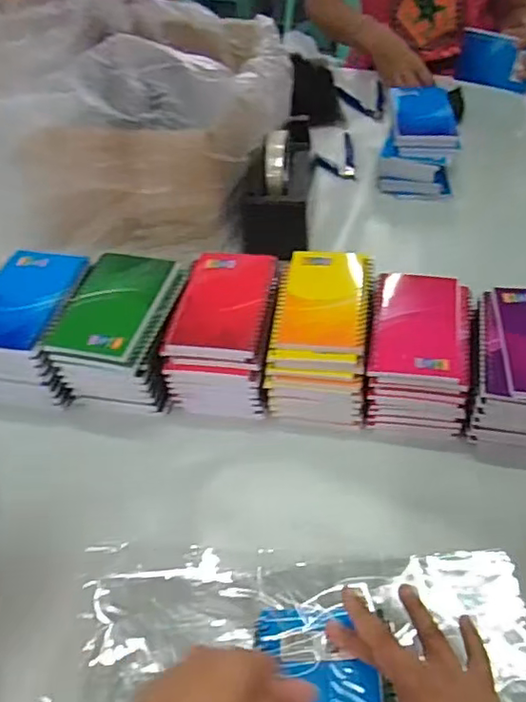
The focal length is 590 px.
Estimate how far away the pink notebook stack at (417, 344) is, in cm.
57.7
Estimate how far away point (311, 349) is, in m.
0.546
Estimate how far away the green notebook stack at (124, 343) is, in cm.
58.5
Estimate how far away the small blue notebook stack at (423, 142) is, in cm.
81.6
